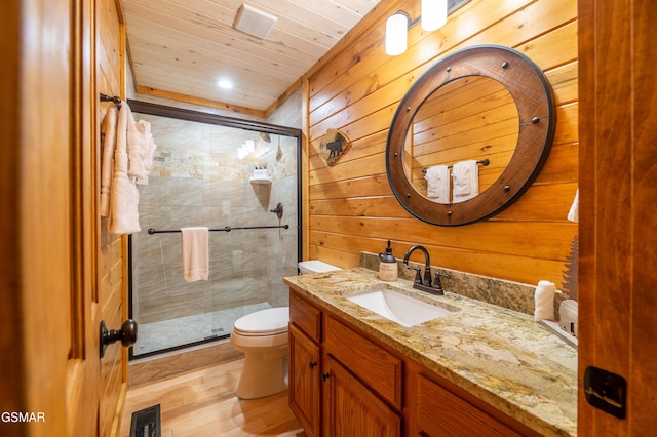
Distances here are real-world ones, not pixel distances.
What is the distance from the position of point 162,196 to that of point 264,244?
45.0 inches

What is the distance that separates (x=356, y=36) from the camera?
6.10ft

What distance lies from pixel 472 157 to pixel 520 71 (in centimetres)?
35

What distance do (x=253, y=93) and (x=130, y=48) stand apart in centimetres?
107

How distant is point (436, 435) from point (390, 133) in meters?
1.37

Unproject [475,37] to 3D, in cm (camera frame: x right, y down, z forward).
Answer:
(64, -79, 117)

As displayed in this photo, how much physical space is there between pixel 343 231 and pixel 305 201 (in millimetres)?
617

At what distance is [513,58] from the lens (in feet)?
3.42

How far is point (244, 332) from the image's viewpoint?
5.79ft

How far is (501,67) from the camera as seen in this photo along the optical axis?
1079mm

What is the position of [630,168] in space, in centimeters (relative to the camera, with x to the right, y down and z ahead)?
(40, -7, 36)

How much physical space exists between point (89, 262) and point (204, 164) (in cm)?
269

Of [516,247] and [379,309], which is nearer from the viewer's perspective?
[516,247]

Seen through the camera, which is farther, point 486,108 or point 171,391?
point 171,391

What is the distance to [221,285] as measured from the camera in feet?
9.75

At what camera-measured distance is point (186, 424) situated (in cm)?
159

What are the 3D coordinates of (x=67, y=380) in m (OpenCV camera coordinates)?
(-0.31, 0.19, 0.32)

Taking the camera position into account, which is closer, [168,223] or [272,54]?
[272,54]

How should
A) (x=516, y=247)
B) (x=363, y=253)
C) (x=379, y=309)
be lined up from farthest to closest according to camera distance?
(x=363, y=253) > (x=379, y=309) > (x=516, y=247)

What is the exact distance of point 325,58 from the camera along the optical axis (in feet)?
7.09

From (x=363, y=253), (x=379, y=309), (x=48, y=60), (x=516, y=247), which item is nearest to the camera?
(x=48, y=60)

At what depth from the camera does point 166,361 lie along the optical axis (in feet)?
6.67

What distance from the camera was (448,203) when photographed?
128 centimetres
